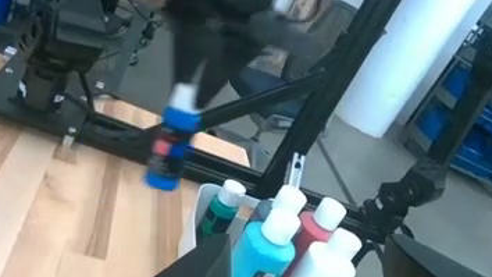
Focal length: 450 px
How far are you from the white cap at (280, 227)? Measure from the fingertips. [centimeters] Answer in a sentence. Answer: The white cap at (280, 227) is located 27.1 centimeters from the end effector's fingertips.
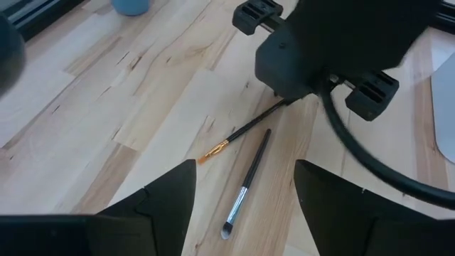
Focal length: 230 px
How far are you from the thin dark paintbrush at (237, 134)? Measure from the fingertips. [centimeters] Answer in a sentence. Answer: The thin dark paintbrush at (237, 134) is located 16.9 centimeters from the end effector's fingertips.
